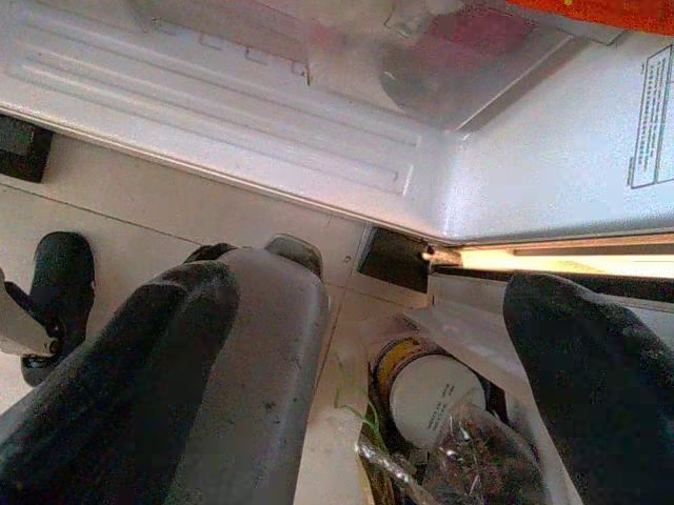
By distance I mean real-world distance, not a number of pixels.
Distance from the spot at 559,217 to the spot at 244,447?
0.250 m

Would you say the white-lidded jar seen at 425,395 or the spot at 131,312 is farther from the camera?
The white-lidded jar seen at 425,395

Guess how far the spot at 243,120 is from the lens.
0.457 m

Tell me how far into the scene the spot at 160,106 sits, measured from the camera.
0.453 m

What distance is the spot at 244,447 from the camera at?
0.097 m

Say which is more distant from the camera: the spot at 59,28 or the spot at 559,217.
The spot at 59,28

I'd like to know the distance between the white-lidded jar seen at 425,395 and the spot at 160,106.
0.427 m

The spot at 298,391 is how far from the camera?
0.118 m

